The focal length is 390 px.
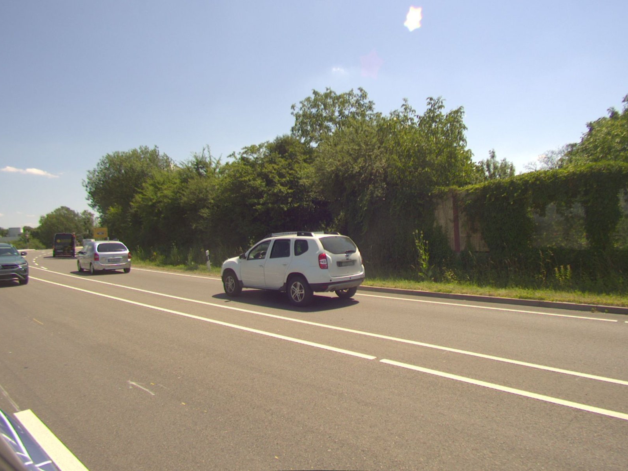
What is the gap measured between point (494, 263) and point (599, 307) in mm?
4409

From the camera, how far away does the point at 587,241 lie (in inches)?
414

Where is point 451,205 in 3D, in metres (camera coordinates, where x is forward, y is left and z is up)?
(12.97, -4.60, 0.99)

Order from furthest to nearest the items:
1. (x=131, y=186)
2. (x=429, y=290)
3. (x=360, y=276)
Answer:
1. (x=131, y=186)
2. (x=429, y=290)
3. (x=360, y=276)

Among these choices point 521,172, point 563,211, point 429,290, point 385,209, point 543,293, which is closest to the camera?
point 543,293

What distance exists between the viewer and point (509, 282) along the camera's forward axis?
34.8 feet

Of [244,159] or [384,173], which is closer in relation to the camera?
[384,173]

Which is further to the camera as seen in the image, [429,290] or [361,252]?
[429,290]

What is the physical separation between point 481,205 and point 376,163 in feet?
15.9

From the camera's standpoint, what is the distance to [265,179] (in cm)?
2364

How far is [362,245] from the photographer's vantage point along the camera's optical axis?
25.3 feet

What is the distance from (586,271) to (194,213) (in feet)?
80.8

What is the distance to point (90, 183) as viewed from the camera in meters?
41.8

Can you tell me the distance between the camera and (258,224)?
2215cm

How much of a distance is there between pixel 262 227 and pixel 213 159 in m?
13.5

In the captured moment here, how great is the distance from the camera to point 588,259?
33.3ft

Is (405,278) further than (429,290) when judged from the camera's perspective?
No

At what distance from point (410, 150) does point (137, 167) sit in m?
35.3

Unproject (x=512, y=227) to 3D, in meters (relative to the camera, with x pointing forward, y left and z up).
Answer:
(11.55, -5.92, 0.22)

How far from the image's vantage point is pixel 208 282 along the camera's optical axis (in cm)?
1412

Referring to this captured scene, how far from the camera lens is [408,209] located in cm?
1418

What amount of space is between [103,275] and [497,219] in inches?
639

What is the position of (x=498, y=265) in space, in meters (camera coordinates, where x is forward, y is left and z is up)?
(11.83, -5.63, -0.88)
